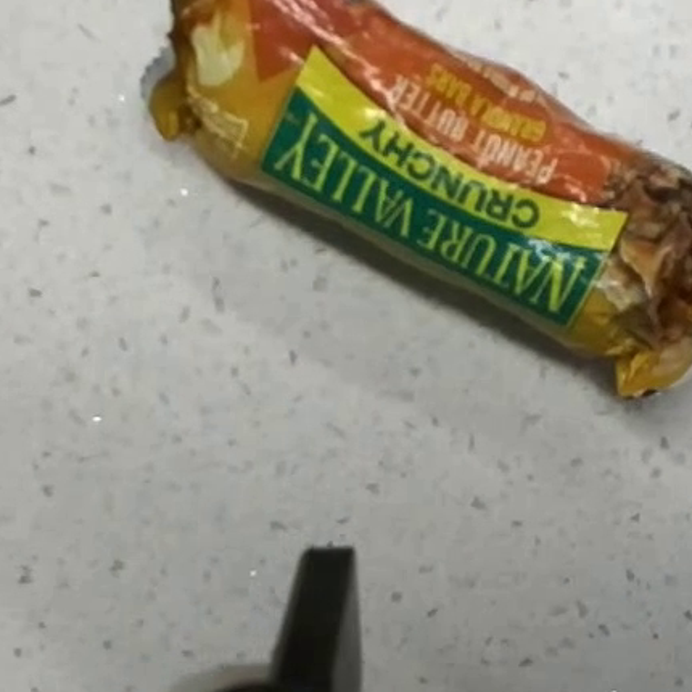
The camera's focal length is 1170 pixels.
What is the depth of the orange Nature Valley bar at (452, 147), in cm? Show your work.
Actual span ≈ 4.1 cm
Edges: (391, 256), (500, 64)
Apparent span = √((500 − 391)² + (256 − 64)²) = 221 px
Distance from the camera = focal length × actual span / apparent span = 1170 × 4.1 / 221 = 21.7 cm
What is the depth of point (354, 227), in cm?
22.5
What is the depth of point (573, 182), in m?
0.218
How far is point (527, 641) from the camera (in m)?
0.263
